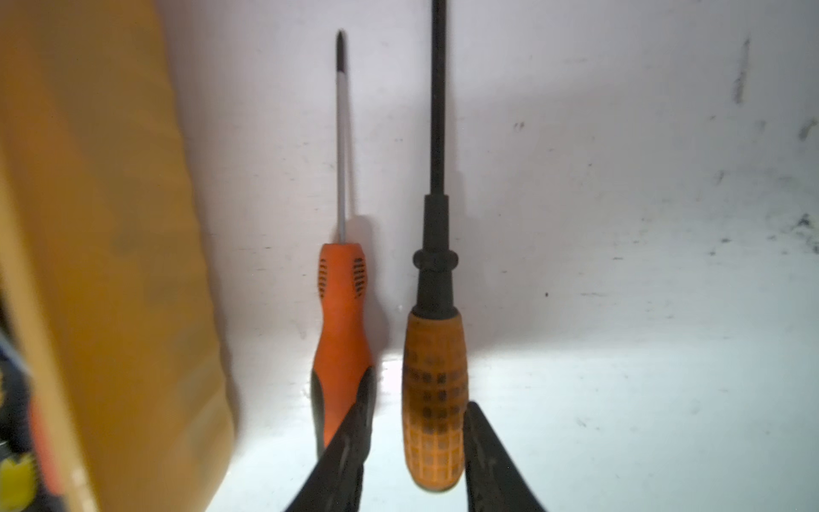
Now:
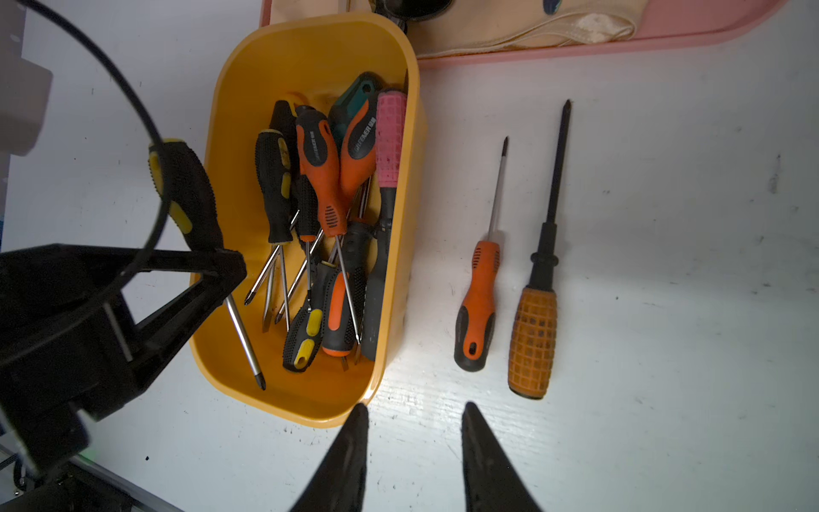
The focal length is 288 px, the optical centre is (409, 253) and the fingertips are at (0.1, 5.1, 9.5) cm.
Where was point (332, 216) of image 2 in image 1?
out of view
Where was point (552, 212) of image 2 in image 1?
[437, 174]
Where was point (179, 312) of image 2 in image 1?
out of view
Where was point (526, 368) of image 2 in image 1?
[427, 452]
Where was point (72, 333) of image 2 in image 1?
out of view
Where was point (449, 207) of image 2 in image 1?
[266, 186]
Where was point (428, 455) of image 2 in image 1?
out of view
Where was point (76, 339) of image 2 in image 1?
out of view
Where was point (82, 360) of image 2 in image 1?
out of view
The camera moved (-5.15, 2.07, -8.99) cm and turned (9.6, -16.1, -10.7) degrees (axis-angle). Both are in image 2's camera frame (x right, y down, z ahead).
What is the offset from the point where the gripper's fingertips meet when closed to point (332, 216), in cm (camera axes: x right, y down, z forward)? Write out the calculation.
Match in image 1: out of view, so can't triangulate
Depth ≈ 20.0 cm
Right of the camera ≈ -5.4 cm
Down from the camera ≈ -2.4 cm
Offset = (right, down, depth) − fingertips = (-5.4, -2.4, 20.0) − (0.1, 5.1, 9.5) = (-5.5, -7.5, 10.5) cm
If I closed now, would that point be between the fingertips? no
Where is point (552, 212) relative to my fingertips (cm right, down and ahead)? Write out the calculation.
Match in image 1: (437, 174)
Lens distortion: small
With the camera's turn undone = (437, 174) rotated by (-9.6, 16.1, 10.7) degrees = (532, 235)
Parallax in y = 235 − 212 = 23 px
Pixels from centre = 235 − 253 = -18 px
Depth = (focal length × move down − pixels from centre × move ahead) ÷ parallax = (288 × 2.07 − (-18) × (-8.99)) ÷ 23 = (596.16 − 161.82) ÷ 23 = 434.34 ÷ 23 = 18.9 cm
Right of the camera ≈ 9.4 cm
Down from the camera ≈ -2.5 cm
Offset = (right, down, depth) − fingertips = (9.4, -2.5, 18.9) − (0.1, 5.1, 9.5) = (9.3, -7.6, 9.4) cm
If I closed now, would that point be between the fingertips? no
